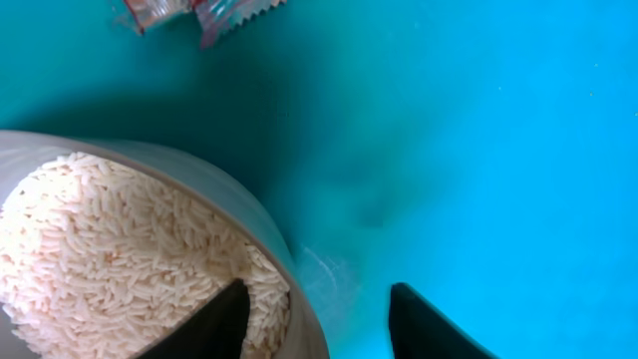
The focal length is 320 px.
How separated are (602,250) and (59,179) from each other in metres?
0.191

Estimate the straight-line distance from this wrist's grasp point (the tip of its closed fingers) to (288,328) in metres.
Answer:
0.025

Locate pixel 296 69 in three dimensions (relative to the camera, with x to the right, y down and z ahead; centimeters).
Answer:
(-0.7, -3.3, 9.7)

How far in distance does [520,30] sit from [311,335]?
0.116 m

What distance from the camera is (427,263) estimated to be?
0.121m

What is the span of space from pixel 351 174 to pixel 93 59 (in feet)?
0.278

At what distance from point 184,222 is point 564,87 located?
128 mm

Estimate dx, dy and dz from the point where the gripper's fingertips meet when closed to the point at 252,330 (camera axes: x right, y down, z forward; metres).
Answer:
(-0.022, 0.018, 0.015)

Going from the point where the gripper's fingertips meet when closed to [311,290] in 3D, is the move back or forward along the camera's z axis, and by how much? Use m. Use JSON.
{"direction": "forward", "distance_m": 0.027}

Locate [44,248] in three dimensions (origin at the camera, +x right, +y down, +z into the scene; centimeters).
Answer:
(-8.6, 2.1, 10.0)

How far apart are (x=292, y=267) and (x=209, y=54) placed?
0.072 meters

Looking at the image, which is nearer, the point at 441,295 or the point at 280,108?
the point at 280,108

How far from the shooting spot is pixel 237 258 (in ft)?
0.339

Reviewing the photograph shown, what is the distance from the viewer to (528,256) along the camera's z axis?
4.81 inches

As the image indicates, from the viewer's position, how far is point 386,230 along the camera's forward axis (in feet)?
0.380

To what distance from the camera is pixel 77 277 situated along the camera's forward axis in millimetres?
102

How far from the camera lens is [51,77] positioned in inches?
3.71

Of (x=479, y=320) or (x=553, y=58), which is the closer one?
(x=553, y=58)

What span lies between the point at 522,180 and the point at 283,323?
0.317ft

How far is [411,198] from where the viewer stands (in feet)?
0.368

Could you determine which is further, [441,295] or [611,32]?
[441,295]

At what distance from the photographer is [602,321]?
0.442ft

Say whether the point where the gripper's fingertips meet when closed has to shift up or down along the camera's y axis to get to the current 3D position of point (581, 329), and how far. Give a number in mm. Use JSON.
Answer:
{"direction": "down", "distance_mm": 29}

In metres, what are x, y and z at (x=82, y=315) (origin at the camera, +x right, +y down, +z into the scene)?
(-0.079, 0.045, 0.107)

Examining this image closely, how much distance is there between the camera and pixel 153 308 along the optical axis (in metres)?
0.106
